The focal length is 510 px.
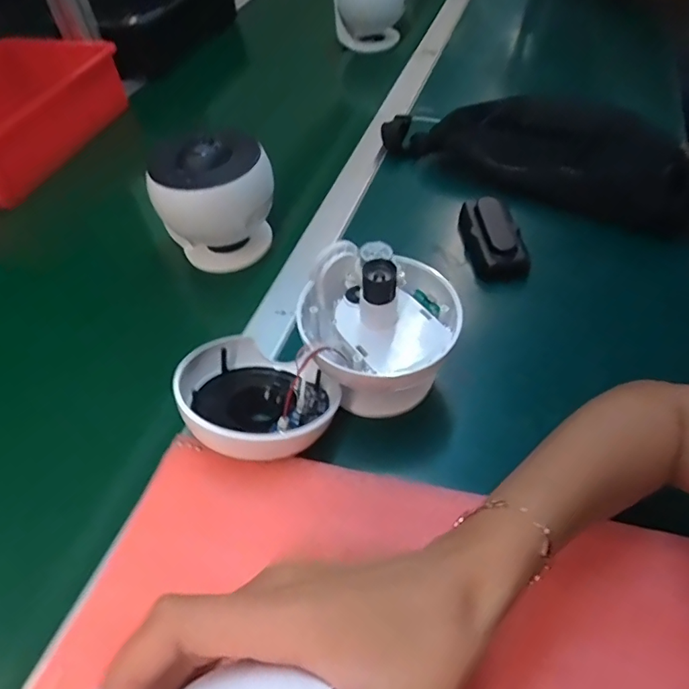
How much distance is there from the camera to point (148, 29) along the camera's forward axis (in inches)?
36.65

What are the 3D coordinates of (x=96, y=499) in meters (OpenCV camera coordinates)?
(-0.289, 0.181, 0.596)

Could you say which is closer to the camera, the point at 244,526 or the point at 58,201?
the point at 244,526

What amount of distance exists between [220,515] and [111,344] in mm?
358

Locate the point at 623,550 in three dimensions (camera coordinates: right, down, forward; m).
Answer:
(0.172, 0.127, 0.314)

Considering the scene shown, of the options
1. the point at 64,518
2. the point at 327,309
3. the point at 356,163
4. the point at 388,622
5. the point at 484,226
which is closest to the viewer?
the point at 388,622

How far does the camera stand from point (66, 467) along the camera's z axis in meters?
0.596

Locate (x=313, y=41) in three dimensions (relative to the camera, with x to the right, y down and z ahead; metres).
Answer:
(-0.057, -0.571, 0.969)

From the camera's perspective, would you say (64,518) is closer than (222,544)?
No

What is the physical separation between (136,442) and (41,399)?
0.383ft

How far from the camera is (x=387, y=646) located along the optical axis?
0.533 feet

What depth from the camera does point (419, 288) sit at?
41.3 centimetres

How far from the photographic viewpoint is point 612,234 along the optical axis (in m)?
0.527

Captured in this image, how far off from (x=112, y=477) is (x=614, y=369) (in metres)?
0.626

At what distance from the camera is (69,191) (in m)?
0.682

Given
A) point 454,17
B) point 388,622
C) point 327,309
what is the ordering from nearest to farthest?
point 388,622 < point 327,309 < point 454,17

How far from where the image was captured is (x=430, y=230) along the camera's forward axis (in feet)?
1.854

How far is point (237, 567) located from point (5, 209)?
569 millimetres

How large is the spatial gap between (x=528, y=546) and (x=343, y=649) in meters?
0.090

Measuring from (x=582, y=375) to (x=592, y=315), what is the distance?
0.093 meters

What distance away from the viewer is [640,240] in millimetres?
516

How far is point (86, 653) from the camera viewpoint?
0.296 meters

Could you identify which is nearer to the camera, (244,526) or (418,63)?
(244,526)
